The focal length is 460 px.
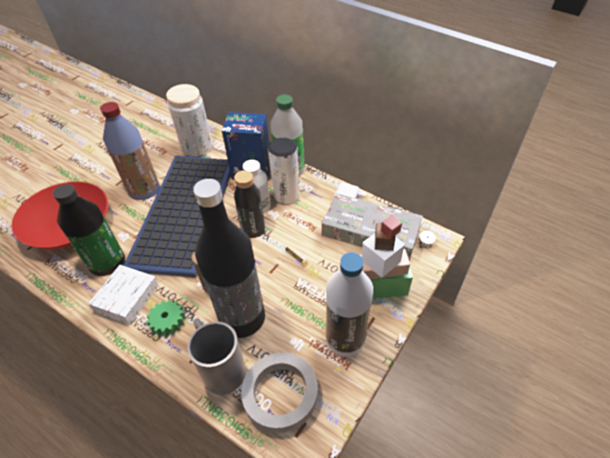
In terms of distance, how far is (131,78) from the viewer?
5.554ft

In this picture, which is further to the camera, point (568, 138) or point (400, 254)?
point (568, 138)

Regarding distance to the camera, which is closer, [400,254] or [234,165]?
[400,254]

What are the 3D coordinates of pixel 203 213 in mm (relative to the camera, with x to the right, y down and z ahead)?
(-119, -19, 553)

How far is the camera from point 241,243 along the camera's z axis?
23.81 inches

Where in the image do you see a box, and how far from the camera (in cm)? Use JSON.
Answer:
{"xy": [123, 294], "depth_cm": 77.4}

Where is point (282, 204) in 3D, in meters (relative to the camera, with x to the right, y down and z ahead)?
(-0.044, -0.050, 0.932)

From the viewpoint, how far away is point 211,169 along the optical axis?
979 millimetres

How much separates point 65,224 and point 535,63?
85.1cm

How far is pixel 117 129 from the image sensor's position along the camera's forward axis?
0.832 metres

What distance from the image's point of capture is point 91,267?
2.671 ft

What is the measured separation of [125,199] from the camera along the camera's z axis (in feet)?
3.125

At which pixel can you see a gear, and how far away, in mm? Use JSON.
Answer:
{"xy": [427, 240], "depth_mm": 838}

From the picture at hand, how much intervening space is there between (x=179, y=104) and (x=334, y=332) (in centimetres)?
55.7

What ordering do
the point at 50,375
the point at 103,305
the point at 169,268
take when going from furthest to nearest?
1. the point at 50,375
2. the point at 169,268
3. the point at 103,305

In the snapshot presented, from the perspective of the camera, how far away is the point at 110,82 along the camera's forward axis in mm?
1229

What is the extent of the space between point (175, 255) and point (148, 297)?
86mm

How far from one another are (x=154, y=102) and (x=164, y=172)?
0.266 metres

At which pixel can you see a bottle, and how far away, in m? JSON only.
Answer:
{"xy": [228, 264], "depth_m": 0.599}

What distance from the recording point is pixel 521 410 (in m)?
1.228
